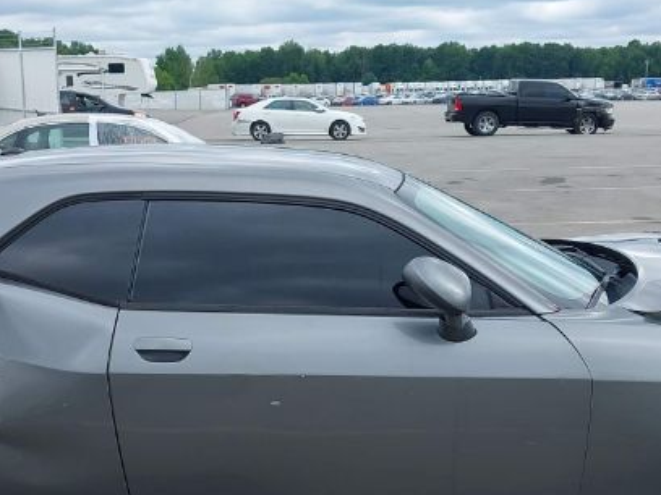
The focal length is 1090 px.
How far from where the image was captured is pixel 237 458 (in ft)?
11.1

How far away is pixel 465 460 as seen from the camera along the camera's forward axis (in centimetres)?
340

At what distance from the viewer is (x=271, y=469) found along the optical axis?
339cm

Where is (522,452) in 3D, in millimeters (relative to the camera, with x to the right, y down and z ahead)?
(599, 640, 3399)

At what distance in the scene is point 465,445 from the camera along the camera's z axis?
3.39 m

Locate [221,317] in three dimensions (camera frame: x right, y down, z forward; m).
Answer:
(-0.35, 0.22, 3.46)

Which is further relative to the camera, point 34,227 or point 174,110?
point 174,110

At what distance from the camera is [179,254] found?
3568 millimetres

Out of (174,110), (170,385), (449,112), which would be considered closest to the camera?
(170,385)

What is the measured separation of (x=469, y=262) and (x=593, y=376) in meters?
0.53

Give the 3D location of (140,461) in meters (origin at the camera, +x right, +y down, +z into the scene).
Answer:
(-0.60, 0.67, 3.39)

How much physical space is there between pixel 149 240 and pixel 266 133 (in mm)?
30489

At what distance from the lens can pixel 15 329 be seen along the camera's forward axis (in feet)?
11.3

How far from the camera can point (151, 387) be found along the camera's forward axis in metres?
3.35

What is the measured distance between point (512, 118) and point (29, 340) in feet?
106

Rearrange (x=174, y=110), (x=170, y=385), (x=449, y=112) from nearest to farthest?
(x=170, y=385)
(x=449, y=112)
(x=174, y=110)

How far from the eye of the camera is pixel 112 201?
12.0 feet

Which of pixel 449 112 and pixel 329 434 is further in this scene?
pixel 449 112

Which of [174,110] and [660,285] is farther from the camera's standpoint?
[174,110]

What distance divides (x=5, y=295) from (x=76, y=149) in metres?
1.03

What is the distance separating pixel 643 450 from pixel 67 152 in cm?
233

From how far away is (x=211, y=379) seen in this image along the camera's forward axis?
335cm

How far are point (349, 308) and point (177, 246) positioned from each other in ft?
1.96
